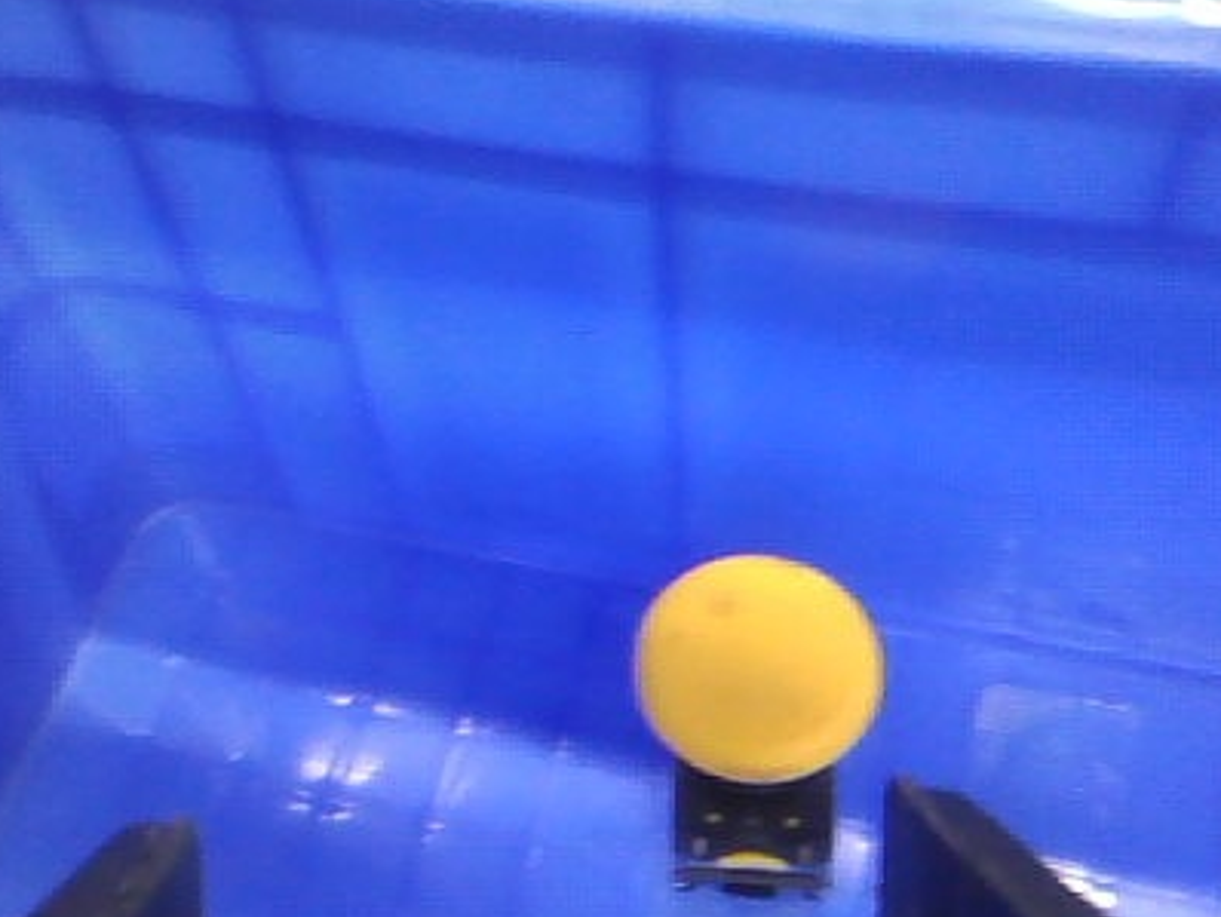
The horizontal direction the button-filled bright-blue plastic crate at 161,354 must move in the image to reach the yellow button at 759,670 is right.
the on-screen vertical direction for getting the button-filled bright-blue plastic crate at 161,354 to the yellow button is down
